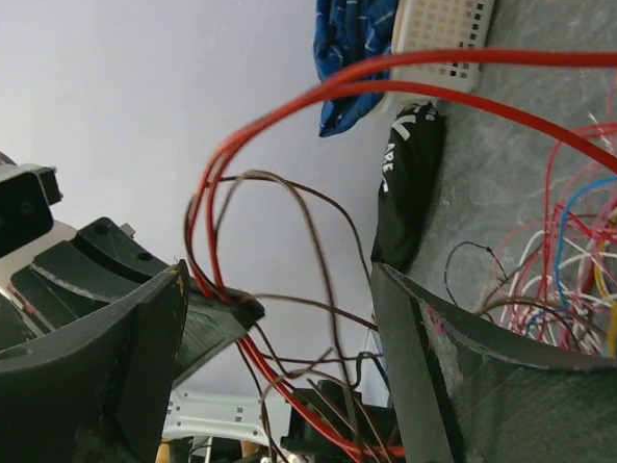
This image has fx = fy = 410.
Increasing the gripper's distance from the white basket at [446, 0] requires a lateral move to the left.
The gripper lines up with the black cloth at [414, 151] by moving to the right.
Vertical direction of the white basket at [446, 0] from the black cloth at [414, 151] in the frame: up
